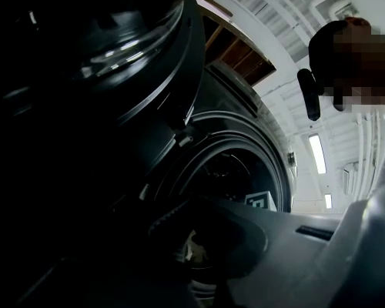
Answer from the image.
Prompt: how far is it pixel x=248, y=47 to pixel x=260, y=141
[cm] Round it. Digits only.
Response: 160

Prompt: Camera-to-pixel x=242, y=64 range? [cm] Round it. Digits only.
Response: 138

Prompt: please estimate depth for pixel x=275, y=62
[cm] Round it. Digits only.
Response: 111

